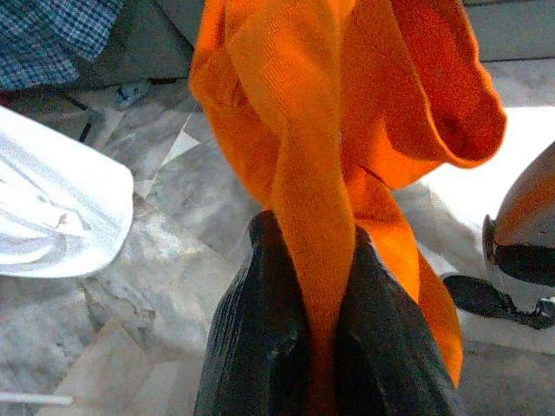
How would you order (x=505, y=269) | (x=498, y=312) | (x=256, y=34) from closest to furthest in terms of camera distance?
(x=256, y=34) → (x=505, y=269) → (x=498, y=312)

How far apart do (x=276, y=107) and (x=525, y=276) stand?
17.51 inches

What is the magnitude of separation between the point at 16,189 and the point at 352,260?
2.697ft

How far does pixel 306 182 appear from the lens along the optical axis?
6.5cm

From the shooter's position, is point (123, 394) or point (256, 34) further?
point (123, 394)

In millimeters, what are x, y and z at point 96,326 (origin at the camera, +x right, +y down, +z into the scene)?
(-487, 317, 933)

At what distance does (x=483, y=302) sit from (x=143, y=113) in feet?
3.767

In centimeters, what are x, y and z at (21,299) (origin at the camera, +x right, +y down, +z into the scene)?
(-77.4, 27.6, 105.0)

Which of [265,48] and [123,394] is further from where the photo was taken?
[123,394]

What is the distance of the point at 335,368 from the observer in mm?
61

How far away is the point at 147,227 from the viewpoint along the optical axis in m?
1.014

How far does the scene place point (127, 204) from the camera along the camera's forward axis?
88.4 centimetres

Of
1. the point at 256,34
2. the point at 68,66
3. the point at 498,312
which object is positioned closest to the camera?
the point at 256,34

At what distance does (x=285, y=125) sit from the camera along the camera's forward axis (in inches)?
2.74

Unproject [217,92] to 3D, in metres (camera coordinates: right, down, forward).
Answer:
(-0.022, -0.041, 0.125)

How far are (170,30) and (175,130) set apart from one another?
29.3 centimetres

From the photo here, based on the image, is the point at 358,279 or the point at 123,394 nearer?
the point at 358,279

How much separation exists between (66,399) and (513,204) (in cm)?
104.5

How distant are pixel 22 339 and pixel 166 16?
0.987 meters

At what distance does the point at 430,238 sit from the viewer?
2.479ft

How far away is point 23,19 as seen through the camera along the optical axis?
0.721m

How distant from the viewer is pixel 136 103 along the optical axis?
125.9 centimetres

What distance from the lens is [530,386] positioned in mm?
605
